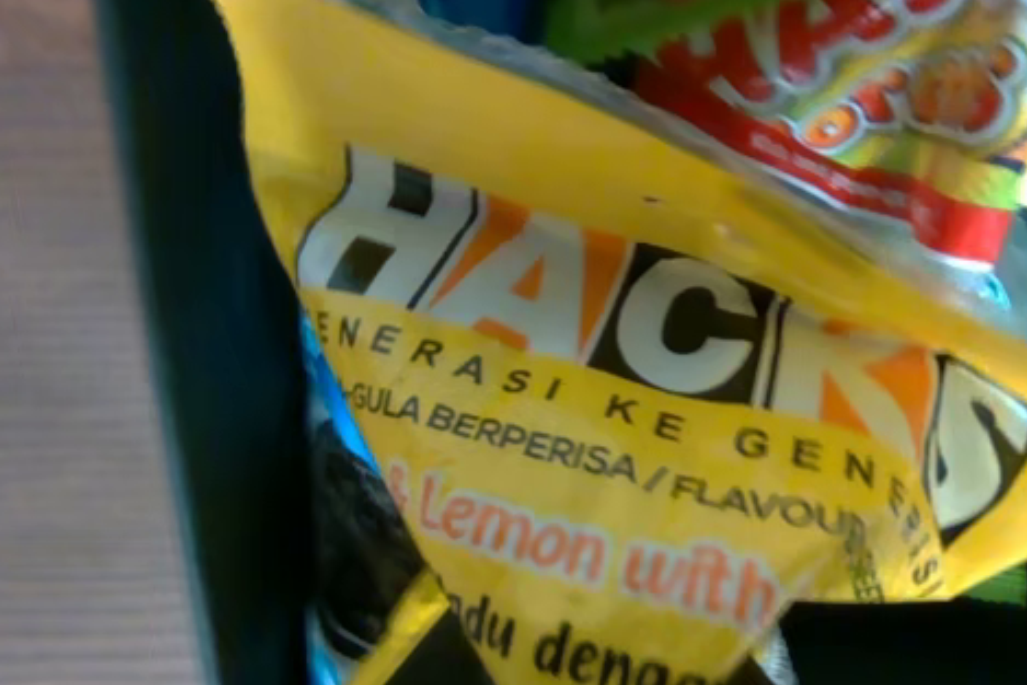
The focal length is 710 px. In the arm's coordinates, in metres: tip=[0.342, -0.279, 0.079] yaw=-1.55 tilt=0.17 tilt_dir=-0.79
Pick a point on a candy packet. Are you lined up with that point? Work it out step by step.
Candy packet: at (704, 430)
Where the gripper would land: (528, 380)
Offset right in the image ≈ 0.012 m
Offset up in the image ≈ 0.034 m (measured parallel to the ground, though from here the point appears below the landing spot)
Image right, in the arm's axes = (cos(yaw), sin(yaw)) = (cos(-1.55), sin(-1.55)) = (0.021, -1.000)
Image up, in the arm's axes = (-sin(yaw), cos(yaw)) = (1.000, 0.021)
Move = offset right × image right + offset up × image up = 0.012 × (0.021, -1.000) + 0.034 × (1.000, 0.021) = (0.034, -0.011) m
Target = tip + move = (0.342, -0.279) + (0.034, -0.011) = (0.376, -0.290) m
Length of the move = √(0.034² + (-0.011)²) = 0.036 m
Lined up (within 0.02 m)? 0.036 ≥ 0.02, so no
